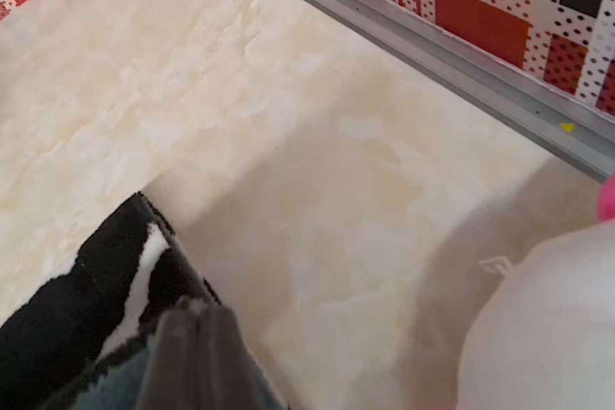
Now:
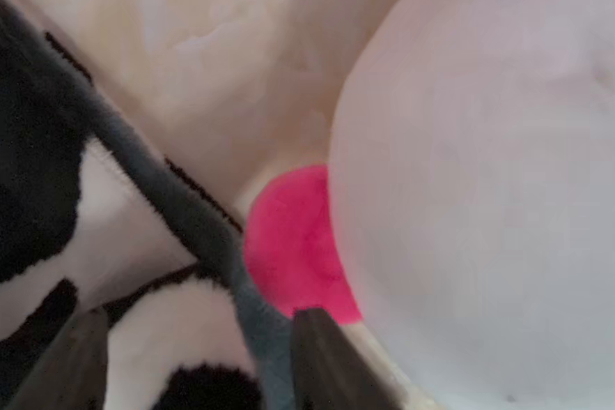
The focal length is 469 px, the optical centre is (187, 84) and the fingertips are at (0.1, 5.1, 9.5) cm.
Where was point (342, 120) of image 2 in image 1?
[462, 363]
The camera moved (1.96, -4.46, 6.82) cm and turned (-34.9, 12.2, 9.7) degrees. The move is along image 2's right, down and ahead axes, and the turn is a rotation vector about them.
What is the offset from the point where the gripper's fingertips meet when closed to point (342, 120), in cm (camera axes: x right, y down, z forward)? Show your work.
Same point in image 1: (462, 363)
Lens distortion: small, but non-square pixels can throw off triangulation
Depth ≈ 12.0 cm
Right of the camera = (x − centre x) × depth ÷ focal length = (342 − 187) × 12.0 ÷ 469 = 4.0 cm
Down from the camera = (y − centre y) × depth ÷ focal length = (120 − 84) × 12.0 ÷ 469 = 0.9 cm
Offset = (right, down, depth) − fingertips = (4.0, 0.9, 12.0) − (0.1, 5.1, 9.5) = (3.9, -4.2, 2.5) cm
If I closed now, would that point be between the fingertips? no
